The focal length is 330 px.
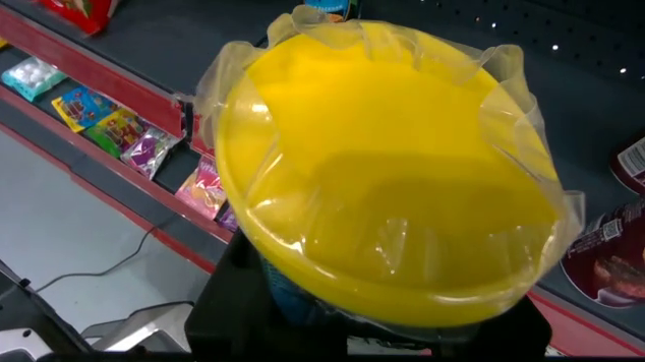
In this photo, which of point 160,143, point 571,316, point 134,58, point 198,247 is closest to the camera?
point 571,316

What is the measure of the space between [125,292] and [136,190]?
346 millimetres

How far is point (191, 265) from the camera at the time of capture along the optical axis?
116.0 centimetres

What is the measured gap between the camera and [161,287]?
1132mm

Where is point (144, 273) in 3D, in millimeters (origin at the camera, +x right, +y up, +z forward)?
(-611, -319, 1152)

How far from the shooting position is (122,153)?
79.5 centimetres

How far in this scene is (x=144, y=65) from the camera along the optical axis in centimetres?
37.6

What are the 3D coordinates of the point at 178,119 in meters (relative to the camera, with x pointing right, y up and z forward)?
(-0.151, 0.064, 0.353)

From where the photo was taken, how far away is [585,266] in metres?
0.256

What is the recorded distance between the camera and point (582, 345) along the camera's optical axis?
0.886 ft

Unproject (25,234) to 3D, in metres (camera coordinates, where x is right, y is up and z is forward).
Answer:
(-1.070, -0.192, 1.206)

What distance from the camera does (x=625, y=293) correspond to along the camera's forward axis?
0.789 ft

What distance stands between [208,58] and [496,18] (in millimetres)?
353

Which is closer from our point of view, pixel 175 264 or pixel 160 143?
pixel 160 143

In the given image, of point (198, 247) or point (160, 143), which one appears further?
point (198, 247)

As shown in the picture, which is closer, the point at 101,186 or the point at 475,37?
the point at 475,37

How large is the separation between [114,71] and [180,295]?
0.945 m

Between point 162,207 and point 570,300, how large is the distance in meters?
1.169

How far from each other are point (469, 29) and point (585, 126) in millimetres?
181

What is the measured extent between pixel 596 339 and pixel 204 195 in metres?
0.679

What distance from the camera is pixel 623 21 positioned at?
360mm

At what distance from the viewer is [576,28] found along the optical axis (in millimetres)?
383

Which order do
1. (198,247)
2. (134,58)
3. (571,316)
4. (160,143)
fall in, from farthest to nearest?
(198,247) → (160,143) → (134,58) → (571,316)
